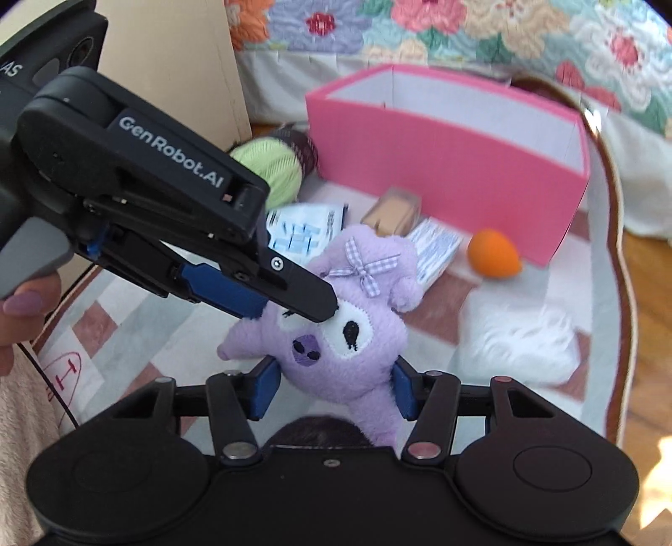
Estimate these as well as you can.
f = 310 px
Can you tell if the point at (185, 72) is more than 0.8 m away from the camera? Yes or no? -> no
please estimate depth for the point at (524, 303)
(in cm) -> I'd estimate 20.7 cm.
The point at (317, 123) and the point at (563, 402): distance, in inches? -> Somewhere around 13.6 in.
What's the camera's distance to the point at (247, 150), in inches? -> About 11.2 in.
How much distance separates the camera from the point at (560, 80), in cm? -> Roughly 26.5 cm from the viewpoint.
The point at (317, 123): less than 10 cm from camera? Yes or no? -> no
